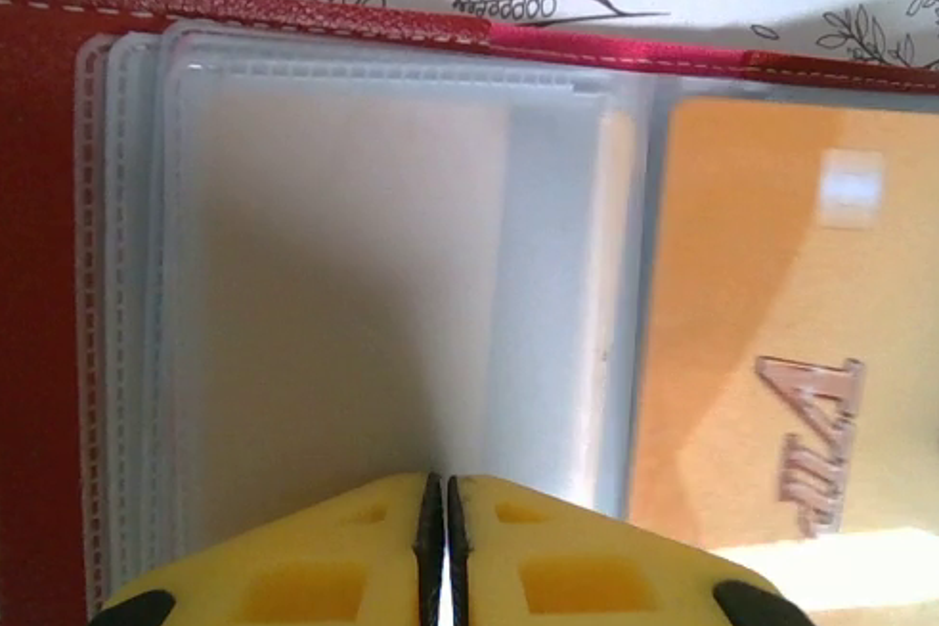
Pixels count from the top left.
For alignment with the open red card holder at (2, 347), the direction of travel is left.
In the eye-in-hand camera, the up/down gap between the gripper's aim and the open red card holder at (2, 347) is 2.8 centimeters up.
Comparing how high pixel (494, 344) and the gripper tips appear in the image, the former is higher.
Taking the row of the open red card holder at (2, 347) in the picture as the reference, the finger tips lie below it.
